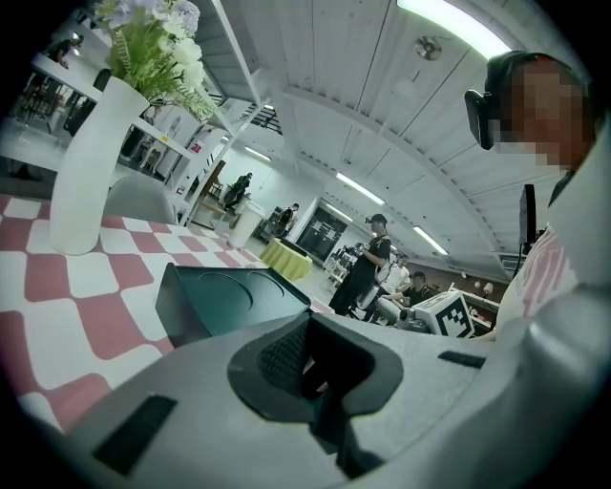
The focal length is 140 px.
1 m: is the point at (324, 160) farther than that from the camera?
Yes

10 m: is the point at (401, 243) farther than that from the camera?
No

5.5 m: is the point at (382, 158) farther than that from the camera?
No

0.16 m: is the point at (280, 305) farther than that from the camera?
Yes

